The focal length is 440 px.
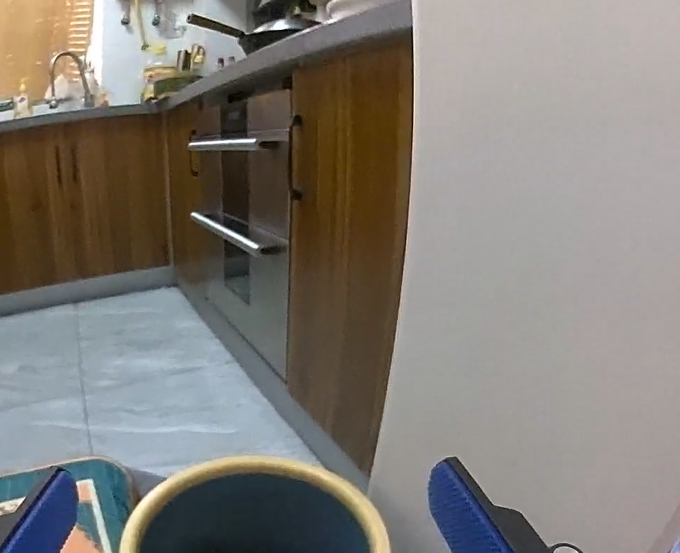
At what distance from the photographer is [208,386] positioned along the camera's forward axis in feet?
3.472

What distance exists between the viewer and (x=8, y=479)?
1.238ft

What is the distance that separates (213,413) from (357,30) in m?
0.836

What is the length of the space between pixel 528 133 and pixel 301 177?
0.518 meters

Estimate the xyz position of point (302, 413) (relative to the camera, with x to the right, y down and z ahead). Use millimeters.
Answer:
(-72, 277, 857)

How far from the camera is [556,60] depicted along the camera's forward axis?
0.763 feet

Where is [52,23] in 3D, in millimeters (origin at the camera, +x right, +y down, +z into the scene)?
(-1330, -1372, 1595)

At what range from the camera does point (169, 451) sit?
0.798 m

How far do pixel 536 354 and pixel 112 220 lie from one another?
164.8 cm

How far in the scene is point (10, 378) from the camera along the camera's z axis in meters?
0.969

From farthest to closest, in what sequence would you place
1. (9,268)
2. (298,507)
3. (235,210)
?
(9,268) > (235,210) > (298,507)

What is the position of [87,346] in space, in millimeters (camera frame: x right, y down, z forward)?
(-795, 204, 1209)

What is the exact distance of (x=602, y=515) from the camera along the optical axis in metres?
0.226

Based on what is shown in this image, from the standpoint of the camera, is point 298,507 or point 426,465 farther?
point 298,507

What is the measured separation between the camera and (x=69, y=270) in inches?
58.71

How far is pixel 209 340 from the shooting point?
1316mm

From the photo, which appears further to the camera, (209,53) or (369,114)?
(209,53)

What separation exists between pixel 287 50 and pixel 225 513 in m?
0.696

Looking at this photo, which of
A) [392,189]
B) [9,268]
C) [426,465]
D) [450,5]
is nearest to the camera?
[450,5]

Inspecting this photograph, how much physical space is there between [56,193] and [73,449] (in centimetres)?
107.2

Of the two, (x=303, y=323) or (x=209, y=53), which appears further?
(x=209, y=53)

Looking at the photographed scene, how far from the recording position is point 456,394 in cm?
34.5

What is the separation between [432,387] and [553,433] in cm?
12.4
